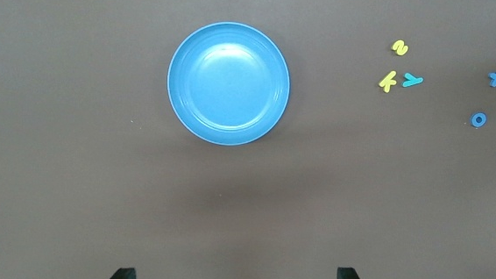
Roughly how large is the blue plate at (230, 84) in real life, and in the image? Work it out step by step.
Real size ≈ 19.9 cm
Edges: (229, 22), (229, 145)
Size in pixels = 145 - 22 = 123 px
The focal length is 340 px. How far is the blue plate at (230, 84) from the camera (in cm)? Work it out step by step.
Distance from the camera = focal length * real size / size in pixels = 340 * 19.9 / 123 = 55.0 cm
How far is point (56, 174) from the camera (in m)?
0.61
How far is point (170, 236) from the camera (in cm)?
64.6
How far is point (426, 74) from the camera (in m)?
0.58
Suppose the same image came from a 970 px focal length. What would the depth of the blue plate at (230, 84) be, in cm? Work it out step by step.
Distance from the camera = focal length * real size / size in pixels = 970 * 19.9 / 123 = 156.9 cm
